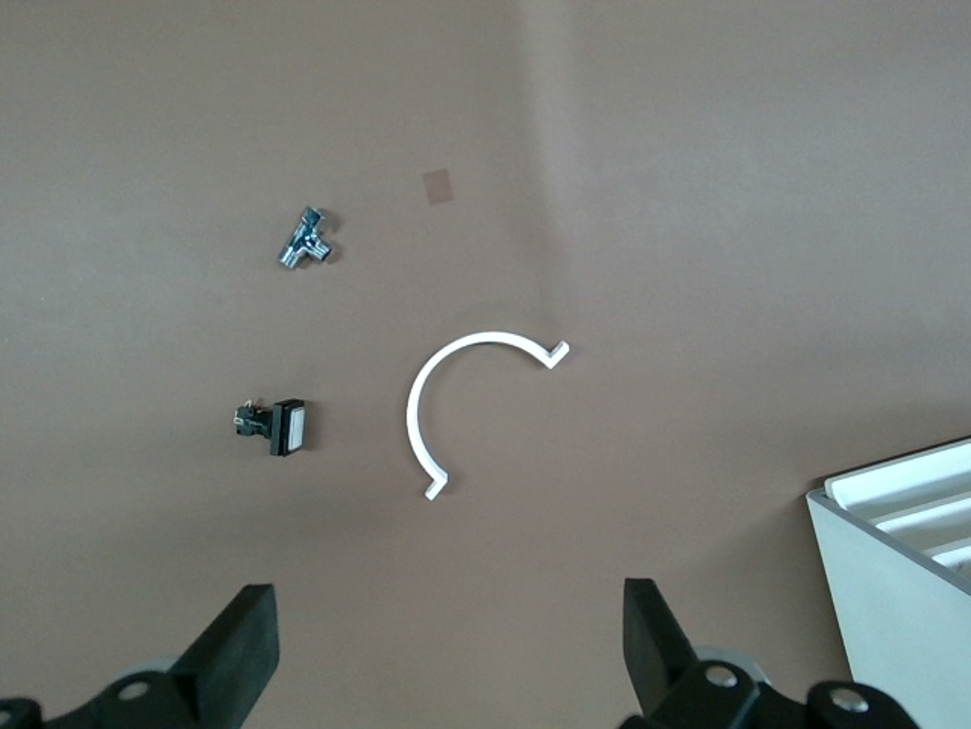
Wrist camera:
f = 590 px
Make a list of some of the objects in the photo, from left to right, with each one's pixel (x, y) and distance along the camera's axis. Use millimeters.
1. black electrical connector: [282, 424]; 549 mm
2. white curved plastic part: [549, 359]; 556 mm
3. white box: [929, 670]; 440 mm

